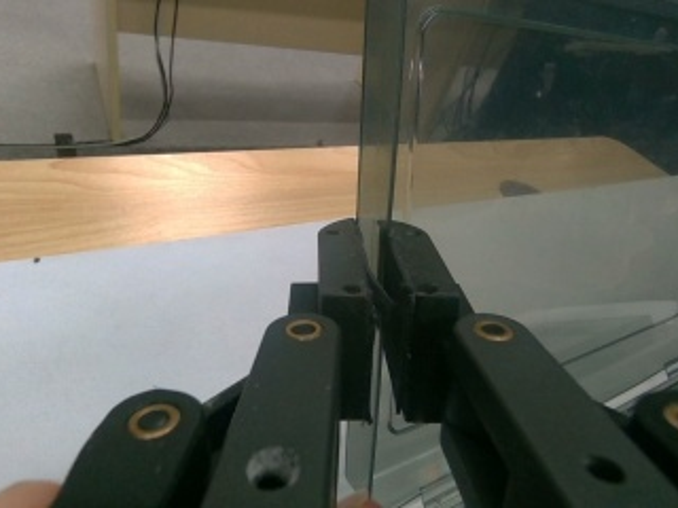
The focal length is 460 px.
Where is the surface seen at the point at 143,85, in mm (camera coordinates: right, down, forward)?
(-733, -630, 1685)

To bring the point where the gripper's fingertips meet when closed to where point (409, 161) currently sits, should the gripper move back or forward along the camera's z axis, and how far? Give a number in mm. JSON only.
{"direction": "forward", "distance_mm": 37}

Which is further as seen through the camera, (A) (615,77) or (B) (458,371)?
(A) (615,77)

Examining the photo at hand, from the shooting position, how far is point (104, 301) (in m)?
0.181

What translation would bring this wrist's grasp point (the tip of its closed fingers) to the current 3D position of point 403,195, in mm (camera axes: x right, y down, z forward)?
(15, -21, 40)

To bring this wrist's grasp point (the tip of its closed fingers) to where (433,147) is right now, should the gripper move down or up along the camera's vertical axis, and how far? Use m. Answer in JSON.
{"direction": "up", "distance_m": 0.037}

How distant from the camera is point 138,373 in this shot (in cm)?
16.4

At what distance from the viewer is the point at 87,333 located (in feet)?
0.556

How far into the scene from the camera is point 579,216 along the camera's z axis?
19.5 cm

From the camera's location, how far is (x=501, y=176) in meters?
0.173

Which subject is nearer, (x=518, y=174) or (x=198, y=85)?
(x=518, y=174)

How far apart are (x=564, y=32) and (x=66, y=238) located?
0.238 meters

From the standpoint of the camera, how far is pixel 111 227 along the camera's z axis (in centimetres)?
23.9

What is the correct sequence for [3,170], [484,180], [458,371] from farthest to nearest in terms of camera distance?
[3,170]
[484,180]
[458,371]

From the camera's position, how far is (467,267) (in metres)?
0.174

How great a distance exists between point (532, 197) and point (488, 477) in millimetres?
137

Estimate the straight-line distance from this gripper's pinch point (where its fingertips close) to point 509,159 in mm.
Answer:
91

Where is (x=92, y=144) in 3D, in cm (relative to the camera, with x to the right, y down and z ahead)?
(-75.4, -33.3, 136.9)

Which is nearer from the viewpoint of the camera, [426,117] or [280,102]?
[426,117]

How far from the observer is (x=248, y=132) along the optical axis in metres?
1.648

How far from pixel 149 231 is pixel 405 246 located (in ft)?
0.617

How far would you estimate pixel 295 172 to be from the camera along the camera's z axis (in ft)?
1.061

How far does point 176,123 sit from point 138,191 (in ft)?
4.720

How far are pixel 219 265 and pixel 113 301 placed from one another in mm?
49

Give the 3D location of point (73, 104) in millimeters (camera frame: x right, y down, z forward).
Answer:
(-889, -500, 1495)

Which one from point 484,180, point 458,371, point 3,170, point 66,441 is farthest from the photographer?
point 3,170

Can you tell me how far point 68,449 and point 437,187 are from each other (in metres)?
0.147
